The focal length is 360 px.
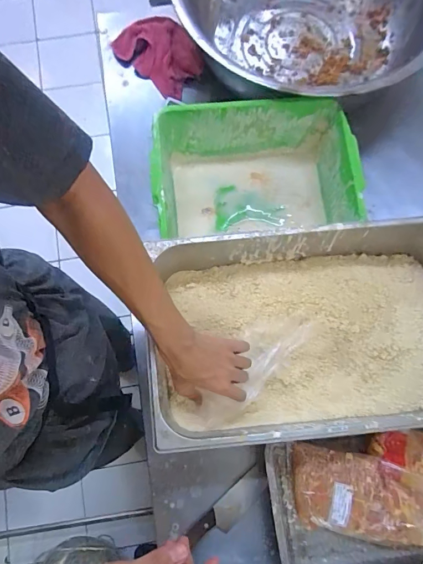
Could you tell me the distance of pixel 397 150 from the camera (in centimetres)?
84.5

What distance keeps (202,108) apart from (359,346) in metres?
0.523

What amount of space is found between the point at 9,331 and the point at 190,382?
0.843ft

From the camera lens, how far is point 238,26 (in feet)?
3.231

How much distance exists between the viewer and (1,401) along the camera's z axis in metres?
0.328

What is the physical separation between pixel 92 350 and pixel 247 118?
52.6cm

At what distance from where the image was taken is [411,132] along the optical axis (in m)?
0.850

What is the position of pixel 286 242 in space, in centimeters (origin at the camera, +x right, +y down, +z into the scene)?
(12.5, -5.9, 63.4)

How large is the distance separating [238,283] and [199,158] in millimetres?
313

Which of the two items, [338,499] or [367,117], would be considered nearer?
[338,499]

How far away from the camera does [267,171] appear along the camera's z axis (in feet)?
2.700

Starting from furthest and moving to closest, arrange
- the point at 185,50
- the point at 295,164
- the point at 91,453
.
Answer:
the point at 185,50 → the point at 295,164 → the point at 91,453

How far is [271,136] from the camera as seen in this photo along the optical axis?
802 mm

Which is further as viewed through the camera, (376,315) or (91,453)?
(376,315)

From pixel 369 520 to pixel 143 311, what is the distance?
49.8cm

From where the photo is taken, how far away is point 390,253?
2.323 feet

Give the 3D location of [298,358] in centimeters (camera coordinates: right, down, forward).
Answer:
(16.0, 14.7, 66.1)

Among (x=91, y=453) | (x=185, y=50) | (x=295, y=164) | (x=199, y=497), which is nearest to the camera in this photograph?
(x=91, y=453)

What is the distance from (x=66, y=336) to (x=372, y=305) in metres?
0.527

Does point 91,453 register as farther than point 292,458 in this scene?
No

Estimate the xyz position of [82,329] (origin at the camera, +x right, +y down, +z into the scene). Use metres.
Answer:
(-0.196, 0.076, 0.542)

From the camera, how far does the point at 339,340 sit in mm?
677

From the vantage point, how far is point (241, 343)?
0.559 metres
